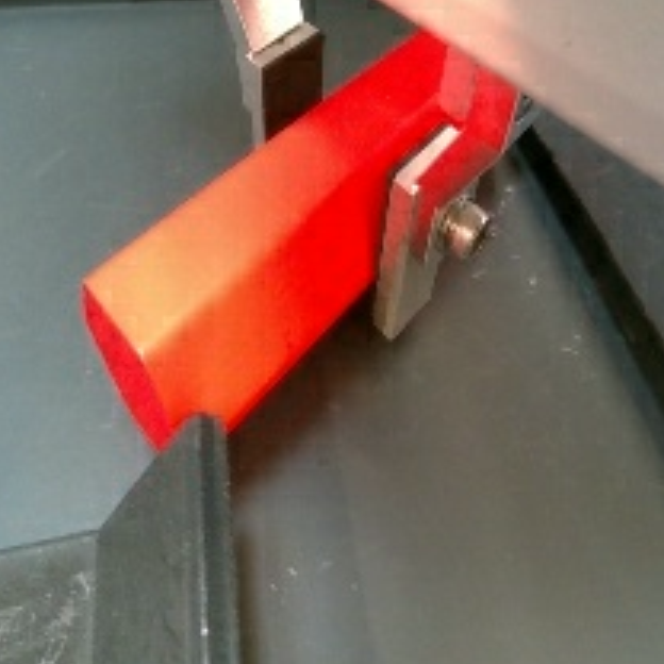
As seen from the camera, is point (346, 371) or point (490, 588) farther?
point (346, 371)

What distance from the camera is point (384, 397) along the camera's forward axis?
0.451 ft

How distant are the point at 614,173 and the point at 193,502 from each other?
15.0 centimetres

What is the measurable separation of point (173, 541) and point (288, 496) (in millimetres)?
43

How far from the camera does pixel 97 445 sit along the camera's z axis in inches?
4.87

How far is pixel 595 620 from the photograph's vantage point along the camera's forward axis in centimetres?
11.3

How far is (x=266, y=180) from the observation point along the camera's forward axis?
11.4cm

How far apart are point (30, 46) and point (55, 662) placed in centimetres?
20.1

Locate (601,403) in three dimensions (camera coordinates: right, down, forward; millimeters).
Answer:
(75, 15, 142)

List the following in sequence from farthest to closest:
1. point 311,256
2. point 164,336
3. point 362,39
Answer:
point 362,39, point 311,256, point 164,336

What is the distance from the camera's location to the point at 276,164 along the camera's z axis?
117 mm

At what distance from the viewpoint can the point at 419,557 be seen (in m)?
0.117

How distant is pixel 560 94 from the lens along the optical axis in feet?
0.211

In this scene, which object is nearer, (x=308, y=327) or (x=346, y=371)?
(x=308, y=327)

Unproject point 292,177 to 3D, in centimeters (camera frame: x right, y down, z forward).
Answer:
(-0.9, -2.7, 11.5)

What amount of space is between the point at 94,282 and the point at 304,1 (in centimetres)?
18.8

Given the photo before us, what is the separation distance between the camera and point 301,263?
11.1 cm

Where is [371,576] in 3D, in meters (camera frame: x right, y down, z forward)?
(0.009, 0.042, 0.114)

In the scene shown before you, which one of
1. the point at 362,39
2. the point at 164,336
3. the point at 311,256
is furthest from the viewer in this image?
the point at 362,39

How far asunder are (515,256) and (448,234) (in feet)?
0.215

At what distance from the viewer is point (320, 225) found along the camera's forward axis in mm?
113

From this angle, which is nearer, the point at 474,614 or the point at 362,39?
the point at 474,614

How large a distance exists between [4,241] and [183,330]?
102 mm
